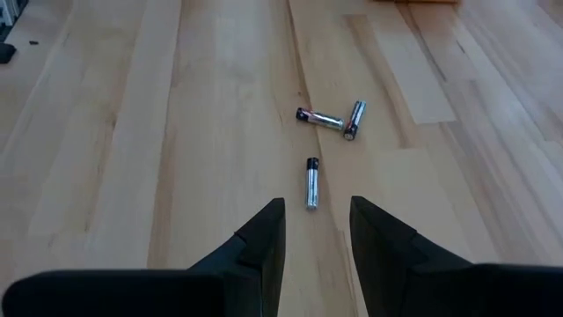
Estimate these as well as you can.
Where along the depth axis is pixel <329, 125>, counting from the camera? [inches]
It's 10.3 in away.
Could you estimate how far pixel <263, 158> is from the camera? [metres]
Depth: 0.247 m.
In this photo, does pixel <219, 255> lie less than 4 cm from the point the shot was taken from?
No
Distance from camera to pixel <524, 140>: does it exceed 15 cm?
Yes
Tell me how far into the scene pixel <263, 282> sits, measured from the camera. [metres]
0.063 m or so.
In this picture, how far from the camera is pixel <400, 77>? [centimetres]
That's 29.8 cm.
